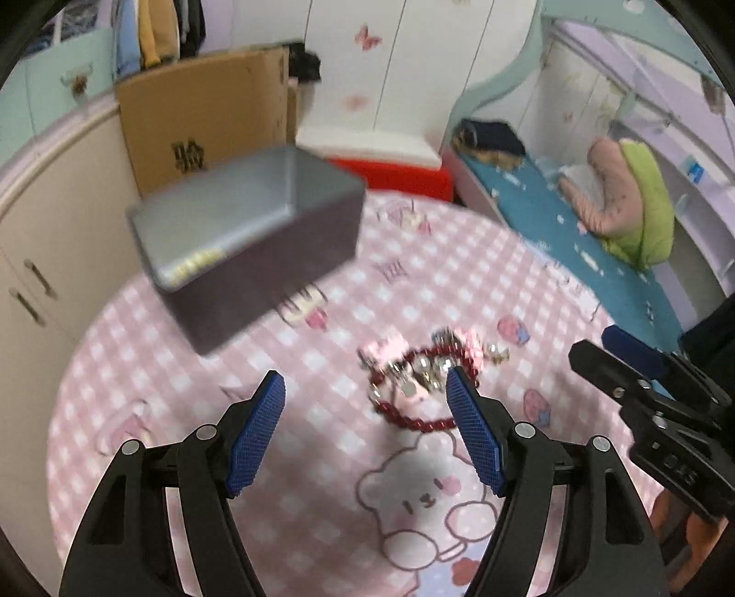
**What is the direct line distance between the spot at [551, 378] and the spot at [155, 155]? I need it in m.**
0.955

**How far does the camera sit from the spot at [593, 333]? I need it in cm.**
22.4

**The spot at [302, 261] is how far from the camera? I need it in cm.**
17.5

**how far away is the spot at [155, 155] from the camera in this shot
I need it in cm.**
55.7

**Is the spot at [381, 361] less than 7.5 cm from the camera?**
nope

